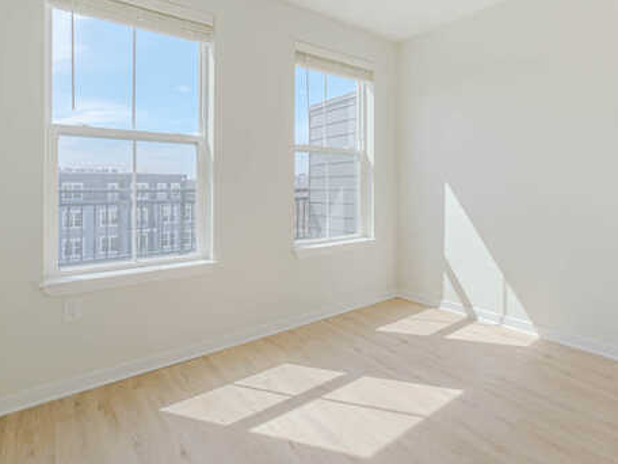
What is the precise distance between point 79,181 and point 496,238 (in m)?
3.13

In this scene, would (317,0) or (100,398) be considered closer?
(100,398)

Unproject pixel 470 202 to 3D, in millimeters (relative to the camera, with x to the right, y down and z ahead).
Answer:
(1477, -266, 3415)

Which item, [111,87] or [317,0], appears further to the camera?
[317,0]

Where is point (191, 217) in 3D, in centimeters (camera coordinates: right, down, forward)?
(-84, -11, 290)

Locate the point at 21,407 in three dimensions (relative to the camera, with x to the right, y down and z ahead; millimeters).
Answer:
(-1544, 946, 2250)

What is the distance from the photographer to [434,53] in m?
3.66

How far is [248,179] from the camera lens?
306 cm

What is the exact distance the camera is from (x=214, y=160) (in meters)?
2.88

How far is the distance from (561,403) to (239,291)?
2237mm

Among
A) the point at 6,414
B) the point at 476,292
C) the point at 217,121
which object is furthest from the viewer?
the point at 476,292

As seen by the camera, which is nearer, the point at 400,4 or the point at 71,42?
the point at 71,42

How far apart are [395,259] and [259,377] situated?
219 centimetres

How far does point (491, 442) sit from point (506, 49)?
292 centimetres

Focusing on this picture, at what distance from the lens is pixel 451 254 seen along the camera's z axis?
3.62 meters

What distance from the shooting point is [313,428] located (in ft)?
6.49

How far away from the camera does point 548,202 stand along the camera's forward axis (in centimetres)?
289

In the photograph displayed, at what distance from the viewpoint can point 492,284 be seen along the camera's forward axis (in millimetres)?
3294

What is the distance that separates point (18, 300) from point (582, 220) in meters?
3.63

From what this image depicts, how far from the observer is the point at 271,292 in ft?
10.7

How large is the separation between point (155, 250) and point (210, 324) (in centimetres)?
67

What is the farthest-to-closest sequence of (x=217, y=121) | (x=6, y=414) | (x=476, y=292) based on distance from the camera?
(x=476, y=292)
(x=217, y=121)
(x=6, y=414)

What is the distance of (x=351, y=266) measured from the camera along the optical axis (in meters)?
3.82
